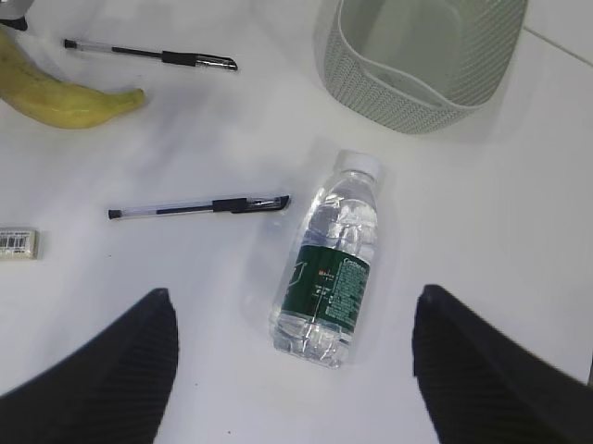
(1) Robot: what's my move to the basket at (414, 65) in my own frame, on all axes? Reply in plain English.
Solution: In the tool frame, the basket is offset from the fingertips by 0.136 m to the right, 0.007 m up and 0.398 m forward.
(2) For this image, determine the depth of the banana. Reply in plain English.
Solution: The distance between the lens and the banana is 0.361 m.
(3) In the left-right direction, how far is the banana from the fingers? Reply in plain English.
Solution: Measured left/right from the fingertips, the banana sits 0.179 m to the left.
